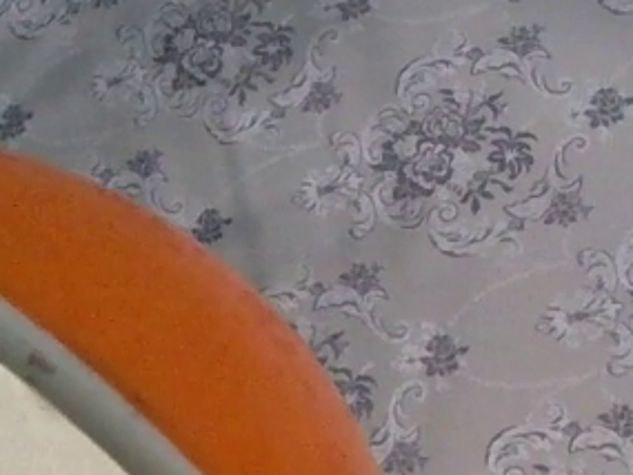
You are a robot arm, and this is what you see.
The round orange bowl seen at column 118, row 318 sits 63 mm from the camera.
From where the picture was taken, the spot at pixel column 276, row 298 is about 275 mm away.
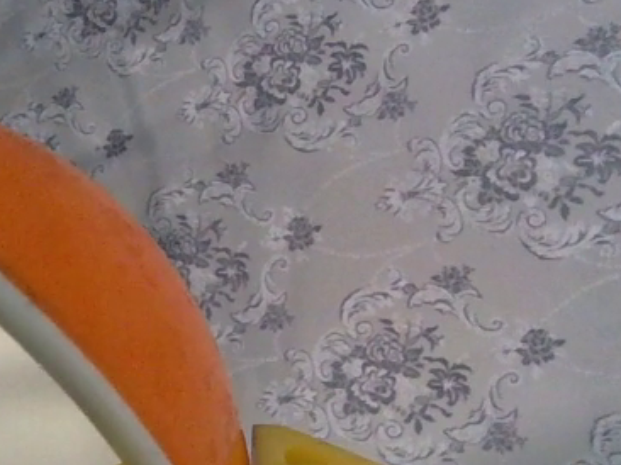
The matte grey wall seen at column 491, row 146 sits 226 mm from the camera.
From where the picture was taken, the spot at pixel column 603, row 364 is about 218 mm away.
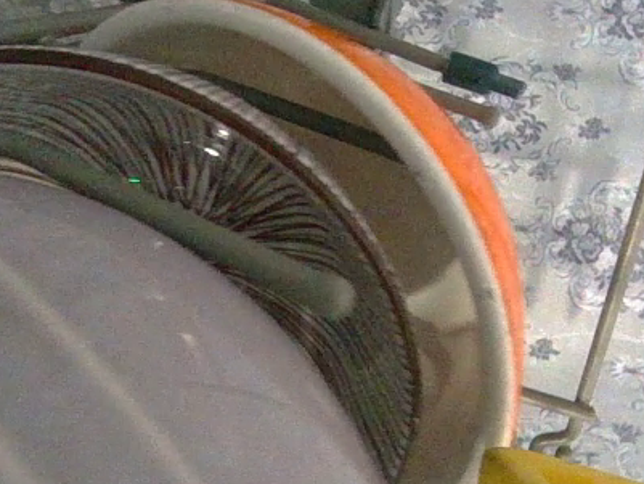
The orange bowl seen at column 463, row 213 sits 99 mm from the camera.
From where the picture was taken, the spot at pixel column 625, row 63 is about 323 mm away.
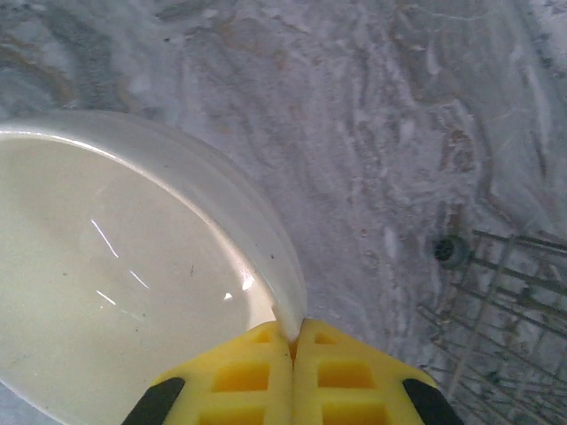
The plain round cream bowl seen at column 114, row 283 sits 137 mm from the camera.
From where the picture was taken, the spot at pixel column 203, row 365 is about 68 mm away.
